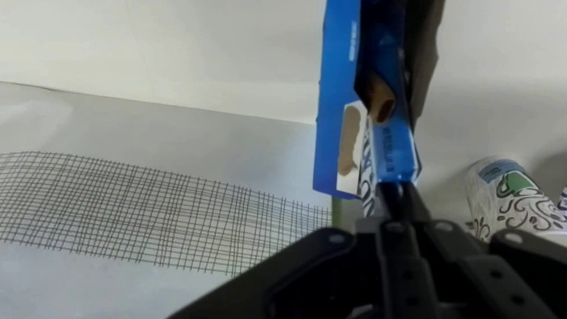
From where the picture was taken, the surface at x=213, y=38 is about 13.3 inches away.
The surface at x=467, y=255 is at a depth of 4.1 inches.
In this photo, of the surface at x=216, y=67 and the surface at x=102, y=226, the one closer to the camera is the surface at x=102, y=226.
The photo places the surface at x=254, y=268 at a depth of 4.2 inches.
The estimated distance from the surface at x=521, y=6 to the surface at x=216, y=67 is 9.5 inches.
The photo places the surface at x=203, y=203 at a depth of 11.7 inches.
